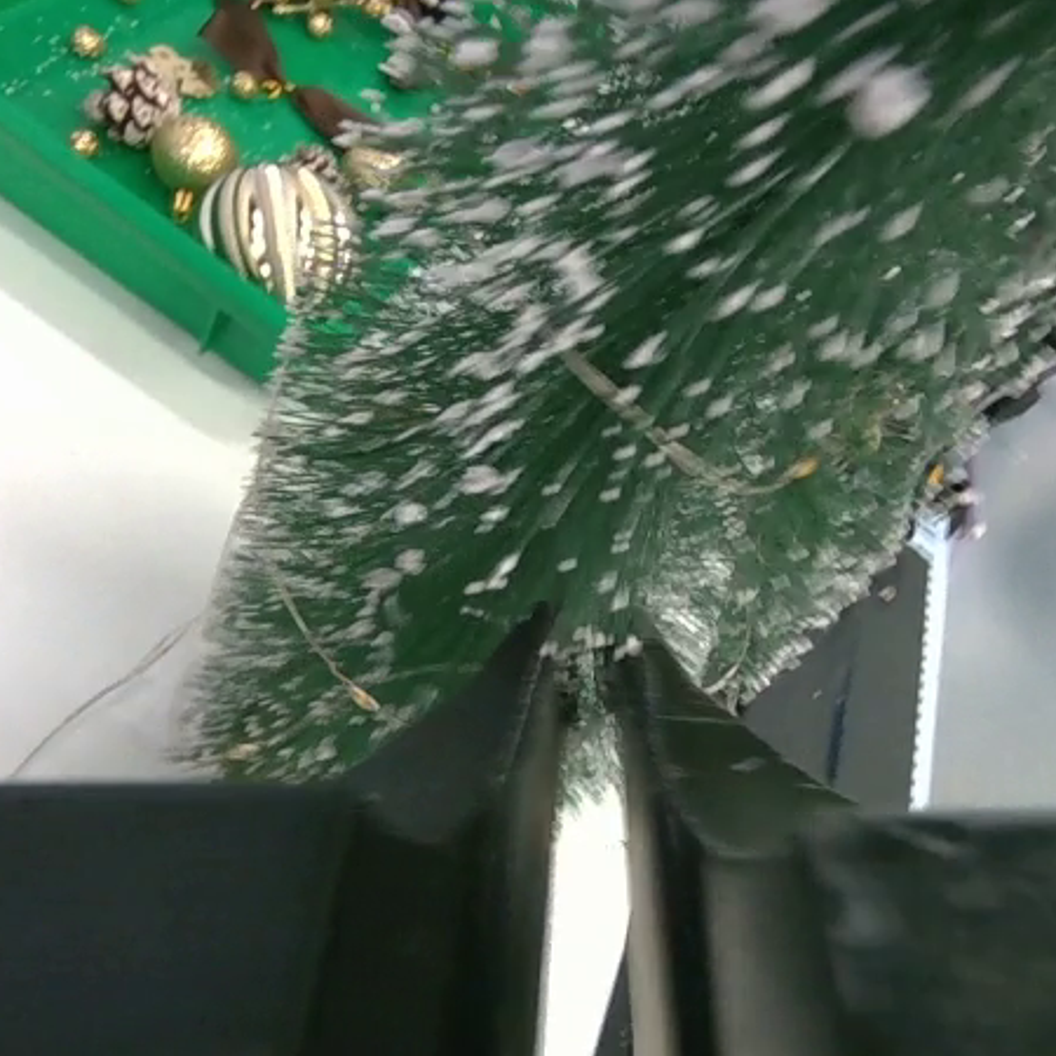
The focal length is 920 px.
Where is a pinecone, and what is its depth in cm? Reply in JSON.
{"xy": [137, 99], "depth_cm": 41.5}
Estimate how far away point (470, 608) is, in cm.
16.3
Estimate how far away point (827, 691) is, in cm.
51.1
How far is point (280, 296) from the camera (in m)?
0.38
